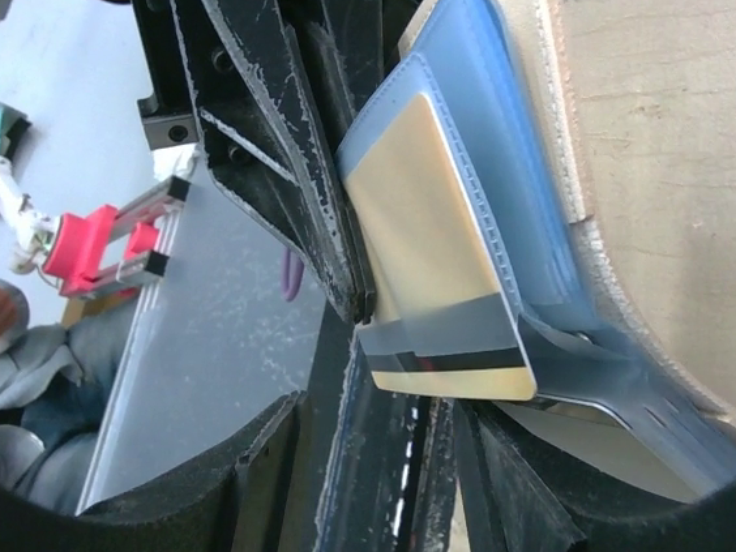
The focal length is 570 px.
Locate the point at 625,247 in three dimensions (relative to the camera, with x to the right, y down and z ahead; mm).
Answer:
(118, -13, 255)

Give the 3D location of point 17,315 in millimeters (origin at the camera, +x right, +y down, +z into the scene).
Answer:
(-665, 75, 1091)

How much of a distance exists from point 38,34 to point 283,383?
2700 mm

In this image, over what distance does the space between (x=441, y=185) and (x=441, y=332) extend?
3.2 cm

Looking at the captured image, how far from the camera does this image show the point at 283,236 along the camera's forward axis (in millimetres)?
165

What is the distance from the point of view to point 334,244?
13.6 centimetres

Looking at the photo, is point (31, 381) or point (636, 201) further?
point (31, 381)

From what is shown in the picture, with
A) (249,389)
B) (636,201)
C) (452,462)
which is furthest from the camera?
(249,389)

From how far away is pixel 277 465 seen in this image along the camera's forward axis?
105mm

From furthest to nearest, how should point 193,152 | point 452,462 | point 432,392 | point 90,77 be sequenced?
point 90,77 → point 193,152 → point 452,462 → point 432,392

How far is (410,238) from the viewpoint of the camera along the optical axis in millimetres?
116

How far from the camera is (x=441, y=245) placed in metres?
0.11

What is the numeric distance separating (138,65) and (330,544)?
2.35m

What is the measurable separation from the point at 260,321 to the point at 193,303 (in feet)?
0.57

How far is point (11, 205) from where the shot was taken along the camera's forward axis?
37.95 inches

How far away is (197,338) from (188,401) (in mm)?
67

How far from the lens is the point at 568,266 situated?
0.290 ft

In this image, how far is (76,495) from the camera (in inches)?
34.66

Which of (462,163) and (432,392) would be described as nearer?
(462,163)

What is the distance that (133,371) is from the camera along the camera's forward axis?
72.5 cm

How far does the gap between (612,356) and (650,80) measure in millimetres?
230

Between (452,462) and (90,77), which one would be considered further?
(90,77)

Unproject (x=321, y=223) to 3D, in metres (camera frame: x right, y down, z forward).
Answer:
(-0.011, -0.013, 0.138)
